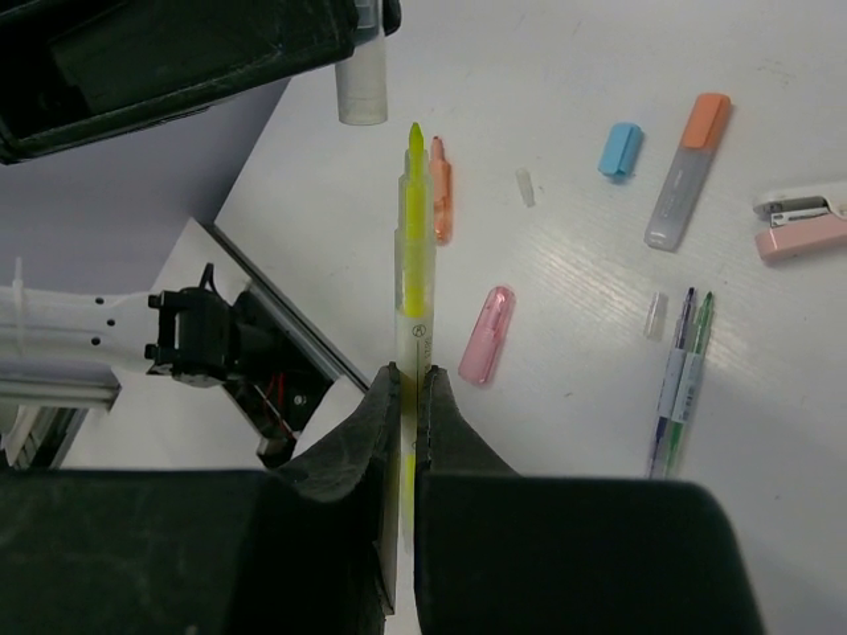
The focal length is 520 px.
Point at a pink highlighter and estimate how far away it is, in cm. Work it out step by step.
Pixel: (481, 356)
Endpoints: (471, 383), (507, 289)
Size in pixels = √((507 - 471)² + (383 - 289)²) = 101 px
Physical size ≈ 8.5 cm
Distance from the camera = focal length × physical size / size in pixels = 520 × 8.5 / 101 = 43.8 cm
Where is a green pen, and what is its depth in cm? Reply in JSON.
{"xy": [692, 371], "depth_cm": 35.4}
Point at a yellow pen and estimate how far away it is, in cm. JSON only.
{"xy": [416, 225], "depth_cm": 12.1}
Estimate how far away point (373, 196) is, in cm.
56.2
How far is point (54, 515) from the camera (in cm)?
3.2
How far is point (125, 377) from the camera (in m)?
0.778
